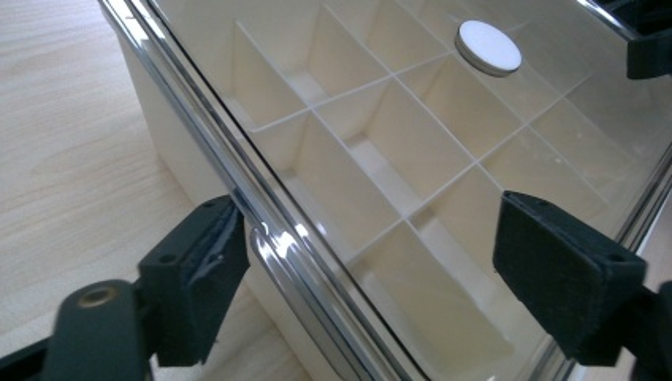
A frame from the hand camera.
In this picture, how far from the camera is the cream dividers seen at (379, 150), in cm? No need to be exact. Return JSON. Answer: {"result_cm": 22}
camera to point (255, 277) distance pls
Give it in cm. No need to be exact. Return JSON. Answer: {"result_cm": 12}
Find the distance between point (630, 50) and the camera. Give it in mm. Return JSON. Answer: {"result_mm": 199}
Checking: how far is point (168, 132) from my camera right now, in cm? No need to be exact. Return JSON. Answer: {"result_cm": 13}
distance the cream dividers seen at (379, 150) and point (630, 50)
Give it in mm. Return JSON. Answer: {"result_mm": 155}
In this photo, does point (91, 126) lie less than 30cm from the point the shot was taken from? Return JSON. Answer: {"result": true}
